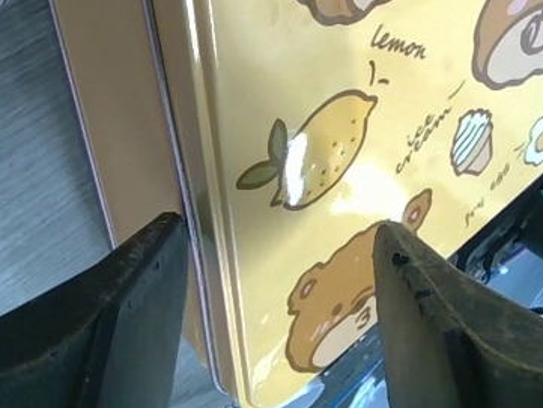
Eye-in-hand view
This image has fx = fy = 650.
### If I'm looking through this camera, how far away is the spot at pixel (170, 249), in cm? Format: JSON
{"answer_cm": 12.7}

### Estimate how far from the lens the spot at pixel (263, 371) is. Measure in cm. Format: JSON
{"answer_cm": 18.9}

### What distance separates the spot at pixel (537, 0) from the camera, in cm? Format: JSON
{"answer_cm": 17.9}

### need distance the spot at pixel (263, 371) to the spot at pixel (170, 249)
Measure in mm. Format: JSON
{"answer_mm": 75}

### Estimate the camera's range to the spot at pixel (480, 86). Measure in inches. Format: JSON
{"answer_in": 7.3}

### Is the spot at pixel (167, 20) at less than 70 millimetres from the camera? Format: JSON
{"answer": false}

